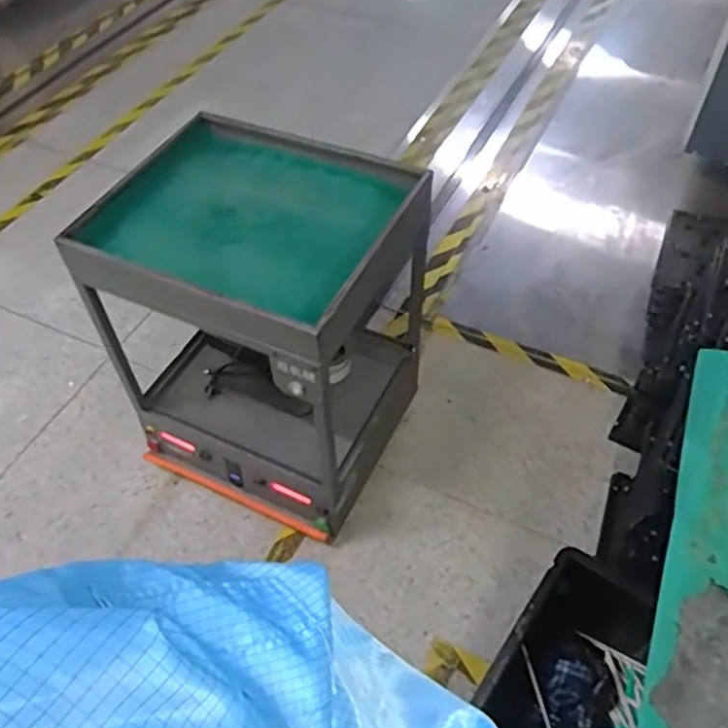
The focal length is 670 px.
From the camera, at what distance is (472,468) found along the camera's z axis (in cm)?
135.1

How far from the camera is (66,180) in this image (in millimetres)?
1944

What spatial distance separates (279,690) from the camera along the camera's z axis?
0.321 metres

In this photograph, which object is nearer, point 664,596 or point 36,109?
point 664,596

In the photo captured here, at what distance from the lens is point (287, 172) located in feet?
3.619

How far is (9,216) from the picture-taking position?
185.7 cm

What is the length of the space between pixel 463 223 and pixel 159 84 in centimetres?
122.7

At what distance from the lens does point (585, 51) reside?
95.55 inches

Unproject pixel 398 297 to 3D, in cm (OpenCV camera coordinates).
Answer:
(8.1, -15.9, 162.0)

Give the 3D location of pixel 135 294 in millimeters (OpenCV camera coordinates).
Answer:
(-328, -99, 951)

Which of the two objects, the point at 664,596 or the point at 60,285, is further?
the point at 60,285

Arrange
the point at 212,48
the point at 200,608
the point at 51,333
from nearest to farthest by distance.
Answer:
the point at 200,608
the point at 51,333
the point at 212,48

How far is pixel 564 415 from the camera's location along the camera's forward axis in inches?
55.11

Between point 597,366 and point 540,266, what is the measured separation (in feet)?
1.054

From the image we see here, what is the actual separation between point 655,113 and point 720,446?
1814 mm

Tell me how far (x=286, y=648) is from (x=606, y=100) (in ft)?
7.175

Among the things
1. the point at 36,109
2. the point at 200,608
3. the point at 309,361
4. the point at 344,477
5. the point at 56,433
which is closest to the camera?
the point at 200,608

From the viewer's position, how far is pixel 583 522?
1244mm

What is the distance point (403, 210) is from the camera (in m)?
0.964

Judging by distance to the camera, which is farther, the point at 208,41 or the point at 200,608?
the point at 208,41

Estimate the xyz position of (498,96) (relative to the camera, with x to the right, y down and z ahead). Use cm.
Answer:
(43.0, -86.0, 219.1)

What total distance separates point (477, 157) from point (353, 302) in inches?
52.30

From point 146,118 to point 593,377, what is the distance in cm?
159.8
